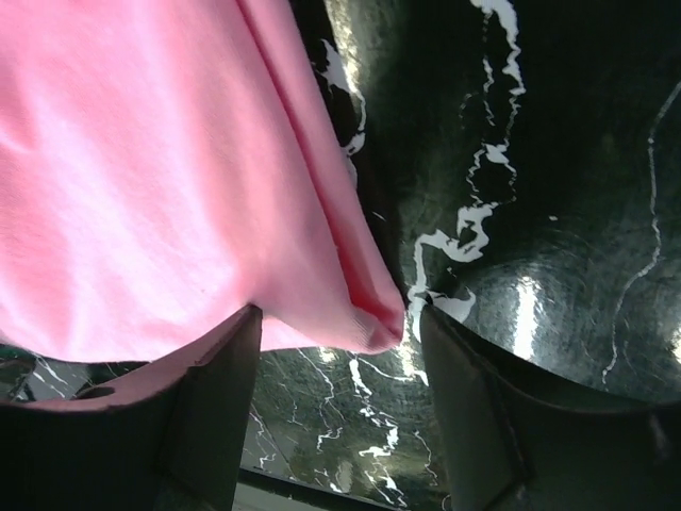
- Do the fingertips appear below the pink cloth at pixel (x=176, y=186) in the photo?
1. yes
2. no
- 1
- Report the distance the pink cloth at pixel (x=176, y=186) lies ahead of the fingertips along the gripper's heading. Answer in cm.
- 1.7 centimeters
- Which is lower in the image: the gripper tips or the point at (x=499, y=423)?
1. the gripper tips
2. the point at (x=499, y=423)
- 2
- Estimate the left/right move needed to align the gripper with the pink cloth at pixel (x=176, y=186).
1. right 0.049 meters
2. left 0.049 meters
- 2
